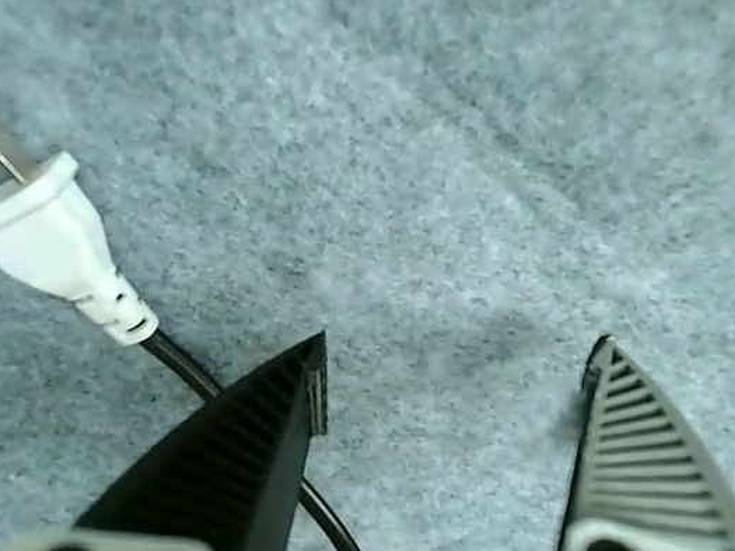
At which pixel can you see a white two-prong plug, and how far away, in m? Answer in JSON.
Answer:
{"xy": [32, 230], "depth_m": 0.108}

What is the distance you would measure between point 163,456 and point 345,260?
5.0 centimetres

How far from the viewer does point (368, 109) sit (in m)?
0.106

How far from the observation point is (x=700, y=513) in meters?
0.082

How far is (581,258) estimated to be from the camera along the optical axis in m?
0.123

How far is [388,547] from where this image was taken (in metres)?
0.184

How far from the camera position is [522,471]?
6.37 inches

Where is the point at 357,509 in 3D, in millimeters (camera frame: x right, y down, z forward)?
(-3, 64, 174)

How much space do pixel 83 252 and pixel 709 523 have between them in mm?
106

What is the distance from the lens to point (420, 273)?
126mm

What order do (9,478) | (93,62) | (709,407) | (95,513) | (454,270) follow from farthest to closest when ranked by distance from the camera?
(9,478)
(709,407)
(454,270)
(93,62)
(95,513)

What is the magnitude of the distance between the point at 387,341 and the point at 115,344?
6.0 centimetres

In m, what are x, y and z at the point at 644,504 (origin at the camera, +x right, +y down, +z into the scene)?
(0.036, 0.030, 0.084)

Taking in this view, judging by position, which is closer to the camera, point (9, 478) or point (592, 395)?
point (592, 395)

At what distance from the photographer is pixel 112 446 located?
161 mm

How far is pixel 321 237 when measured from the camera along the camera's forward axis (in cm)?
12.2

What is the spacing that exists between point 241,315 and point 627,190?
0.080 m

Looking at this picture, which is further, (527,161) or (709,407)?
(709,407)
